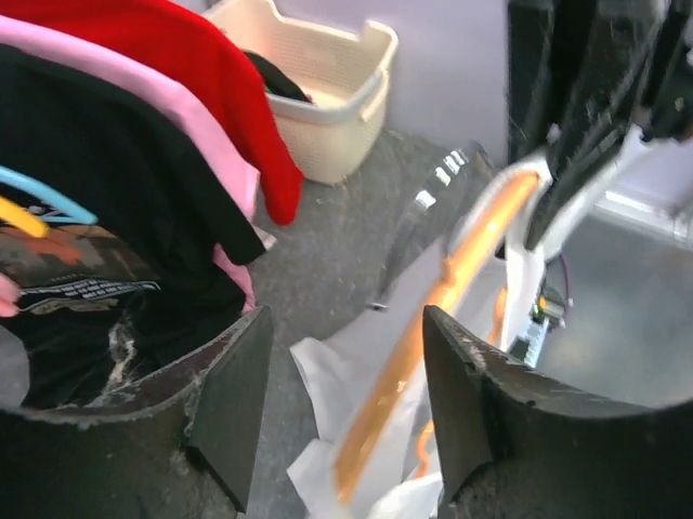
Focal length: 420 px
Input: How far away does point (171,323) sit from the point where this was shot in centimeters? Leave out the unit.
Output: 62.7
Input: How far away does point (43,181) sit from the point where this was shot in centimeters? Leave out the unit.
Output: 38.2
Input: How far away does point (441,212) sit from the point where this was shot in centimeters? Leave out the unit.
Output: 79.2
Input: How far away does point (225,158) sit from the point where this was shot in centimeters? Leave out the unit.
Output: 47.9
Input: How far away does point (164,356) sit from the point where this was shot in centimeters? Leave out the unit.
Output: 60.5
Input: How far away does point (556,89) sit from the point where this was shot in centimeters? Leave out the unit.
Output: 20.4
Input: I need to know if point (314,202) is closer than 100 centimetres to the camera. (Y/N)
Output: Y
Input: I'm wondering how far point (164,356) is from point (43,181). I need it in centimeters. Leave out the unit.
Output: 30.7
